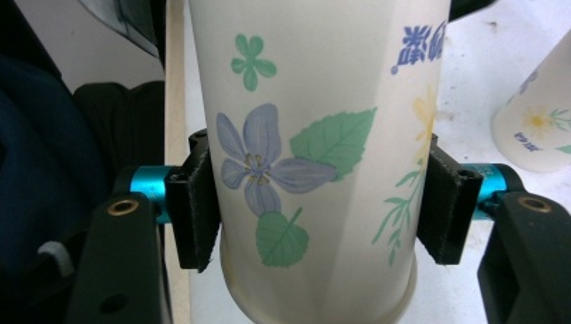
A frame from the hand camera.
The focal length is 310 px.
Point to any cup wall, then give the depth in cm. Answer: (318, 150), 6.4 cm
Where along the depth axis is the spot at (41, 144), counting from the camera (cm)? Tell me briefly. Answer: It's roughly 23.2 cm from the lens.
